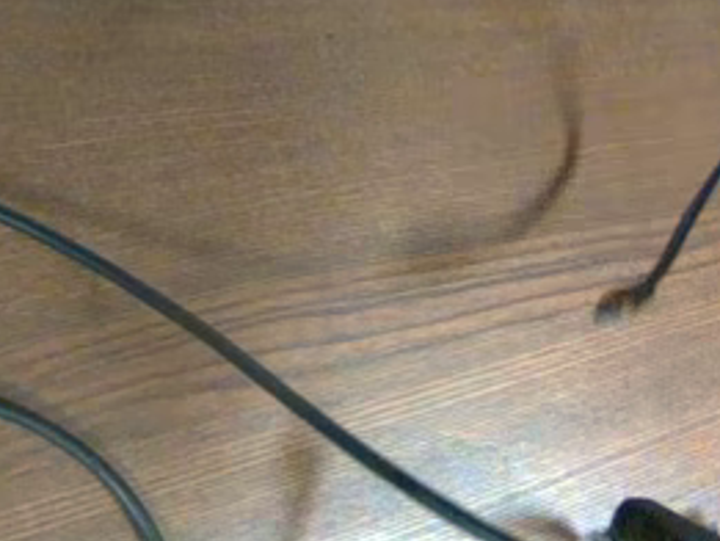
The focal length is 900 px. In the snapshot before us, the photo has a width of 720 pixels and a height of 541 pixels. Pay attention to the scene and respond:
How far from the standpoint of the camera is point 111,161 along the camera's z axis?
31.9 centimetres

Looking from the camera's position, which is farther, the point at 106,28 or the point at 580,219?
the point at 580,219

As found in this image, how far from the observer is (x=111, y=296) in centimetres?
31.0

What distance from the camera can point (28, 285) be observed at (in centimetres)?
29.3

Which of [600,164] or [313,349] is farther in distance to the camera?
[600,164]

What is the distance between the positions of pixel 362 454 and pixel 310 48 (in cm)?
16.9

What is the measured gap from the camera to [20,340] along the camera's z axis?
11.37 inches

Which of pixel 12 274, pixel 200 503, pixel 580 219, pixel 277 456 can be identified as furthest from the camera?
pixel 580 219

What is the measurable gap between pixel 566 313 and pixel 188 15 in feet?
0.72

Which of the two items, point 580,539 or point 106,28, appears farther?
point 580,539

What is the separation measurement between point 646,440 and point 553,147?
0.14 meters

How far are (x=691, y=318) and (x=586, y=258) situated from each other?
0.235 feet

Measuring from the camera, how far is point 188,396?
1.050 ft

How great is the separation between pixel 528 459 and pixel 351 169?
0.14 m

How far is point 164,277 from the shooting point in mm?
324

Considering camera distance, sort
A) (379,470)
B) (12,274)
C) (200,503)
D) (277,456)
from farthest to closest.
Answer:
(379,470) → (277,456) → (200,503) → (12,274)

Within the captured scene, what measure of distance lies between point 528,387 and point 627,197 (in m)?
0.12

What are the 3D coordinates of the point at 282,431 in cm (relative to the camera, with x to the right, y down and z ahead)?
(-3.0, 6.0, 34.0)

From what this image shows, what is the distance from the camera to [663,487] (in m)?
0.45

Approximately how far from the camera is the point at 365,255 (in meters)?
0.38

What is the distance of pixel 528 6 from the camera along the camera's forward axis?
464 millimetres

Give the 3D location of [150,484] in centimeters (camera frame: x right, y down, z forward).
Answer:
(-7.3, 7.4, 30.6)

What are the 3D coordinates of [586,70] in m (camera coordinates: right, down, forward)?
(0.112, -0.102, 0.478)
